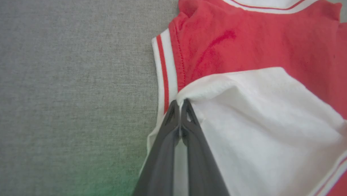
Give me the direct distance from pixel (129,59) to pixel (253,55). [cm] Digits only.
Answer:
12.6
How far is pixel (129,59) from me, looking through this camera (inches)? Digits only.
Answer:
4.5
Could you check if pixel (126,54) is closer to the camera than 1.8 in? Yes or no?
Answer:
No.
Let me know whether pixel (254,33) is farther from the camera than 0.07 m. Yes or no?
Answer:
Yes.
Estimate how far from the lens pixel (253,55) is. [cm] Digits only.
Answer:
14.5
